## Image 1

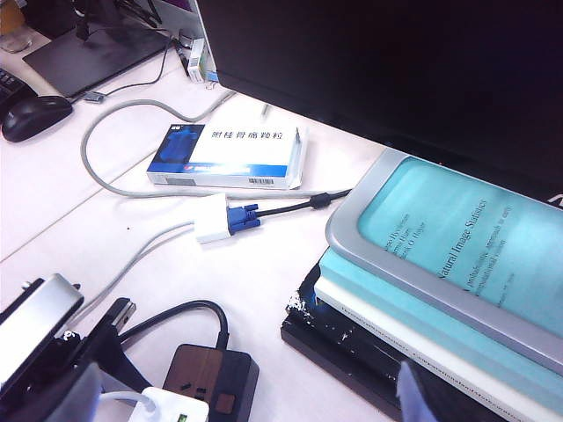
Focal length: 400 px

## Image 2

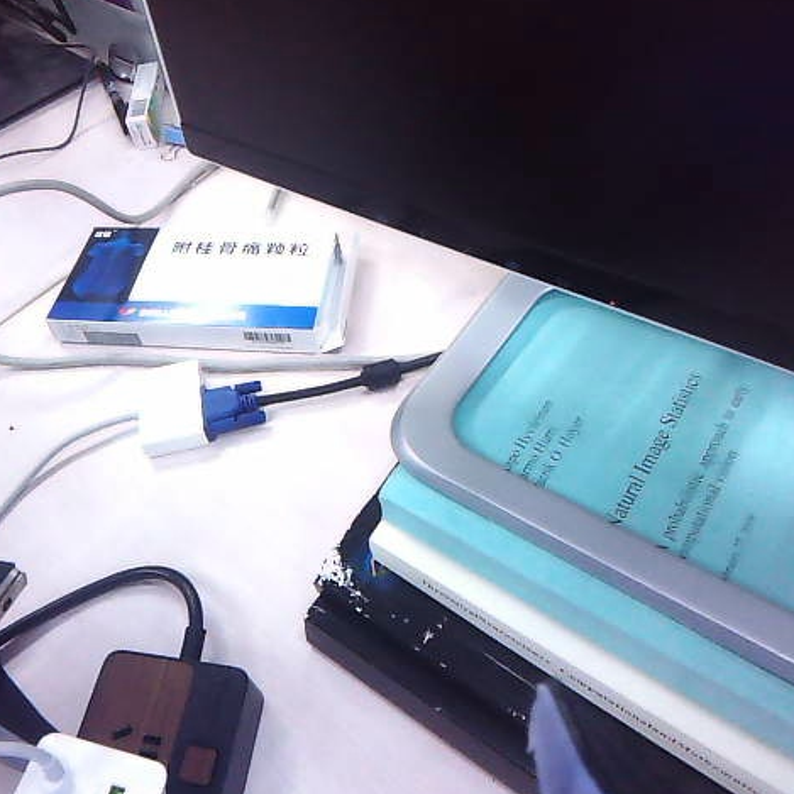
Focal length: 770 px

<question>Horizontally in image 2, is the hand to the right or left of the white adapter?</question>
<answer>right</answer>
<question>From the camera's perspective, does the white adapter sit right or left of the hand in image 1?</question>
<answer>left</answer>
